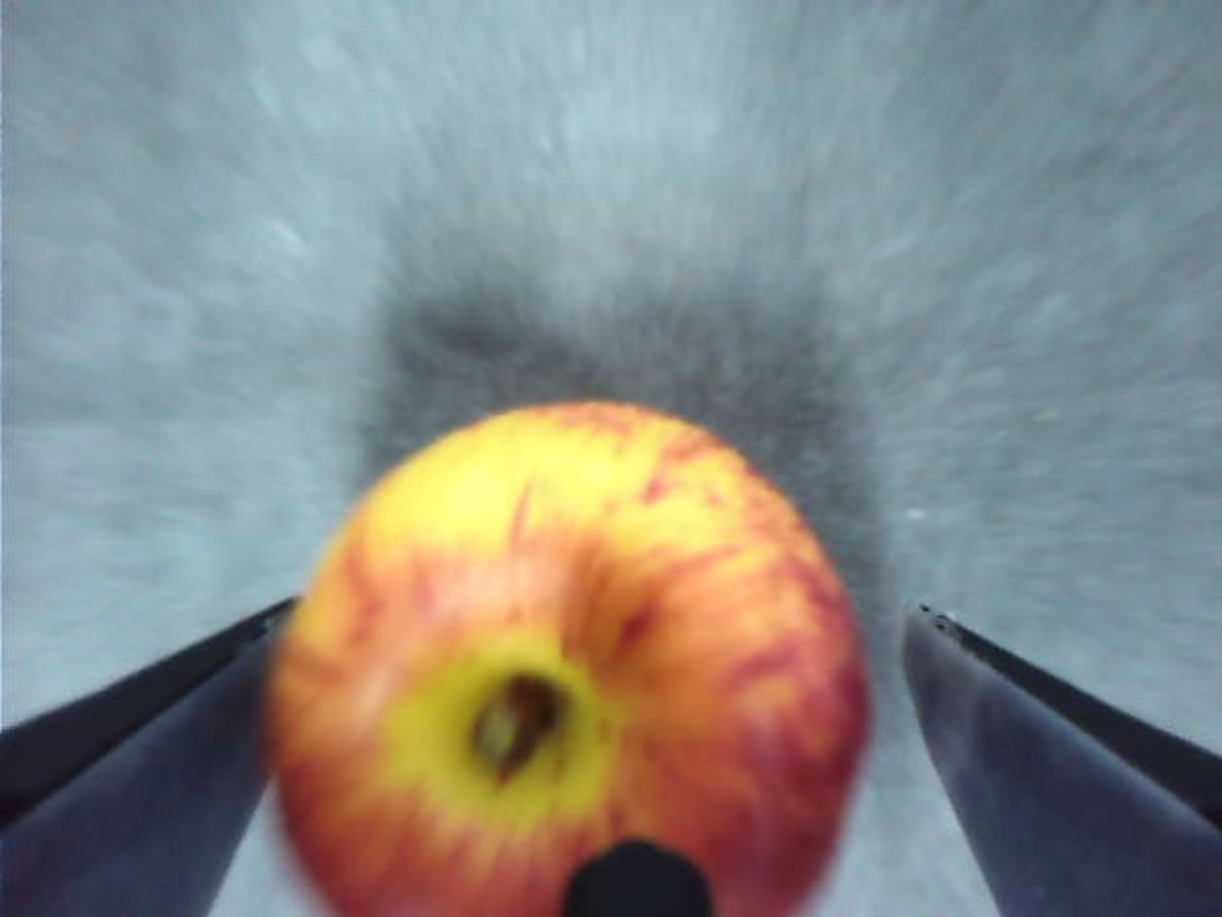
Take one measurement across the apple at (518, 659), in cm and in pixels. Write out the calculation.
Real size ≈ 6.4 cm
Endpoints: (277, 659), (860, 659)
Size in the image = 860 − 277 = 583 px
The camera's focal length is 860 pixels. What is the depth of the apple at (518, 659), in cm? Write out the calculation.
Distance = focal length × real size / size in the image = 860 × 6.4 / 583 = 9.4 cm
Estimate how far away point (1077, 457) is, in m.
0.15
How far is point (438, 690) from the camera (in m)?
0.09
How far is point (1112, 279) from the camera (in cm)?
14.9
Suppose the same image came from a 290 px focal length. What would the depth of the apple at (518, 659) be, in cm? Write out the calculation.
Distance = focal length × real size / size in the image = 290 × 6.4 / 583 = 3.2 cm
